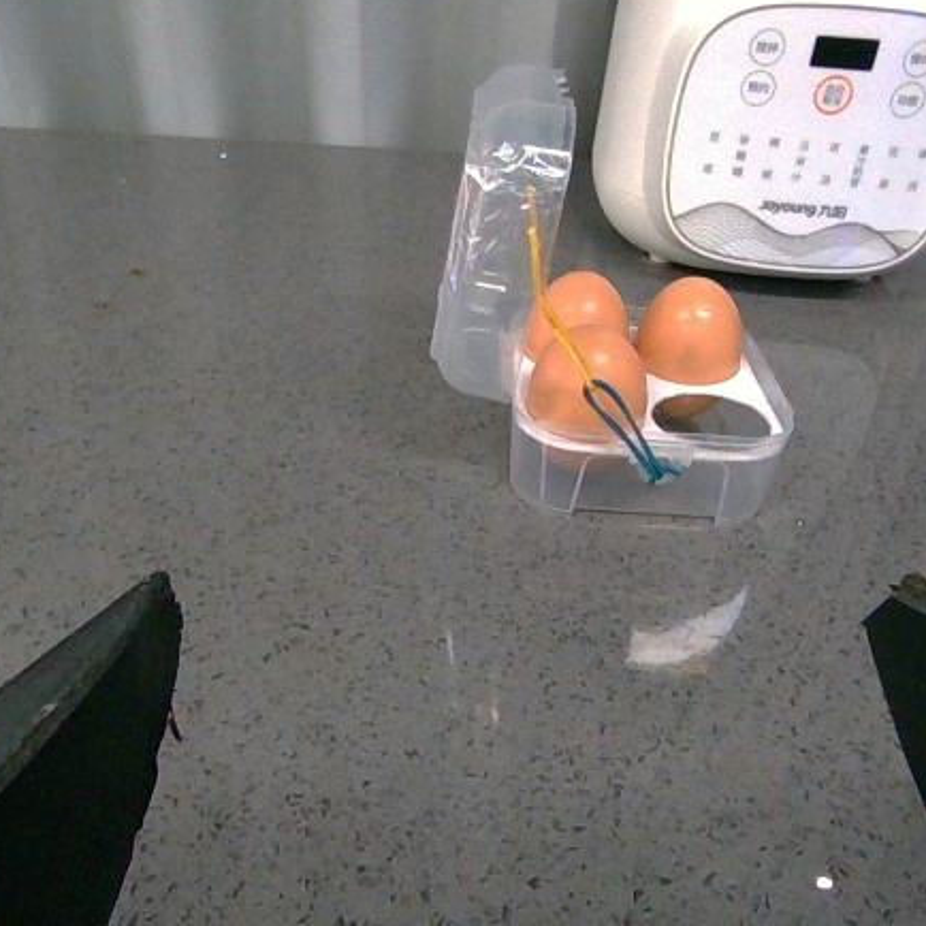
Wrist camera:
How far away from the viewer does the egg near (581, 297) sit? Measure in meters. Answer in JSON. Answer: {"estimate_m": 0.332}
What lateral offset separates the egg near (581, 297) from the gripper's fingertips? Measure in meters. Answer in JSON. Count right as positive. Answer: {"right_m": 0.043}
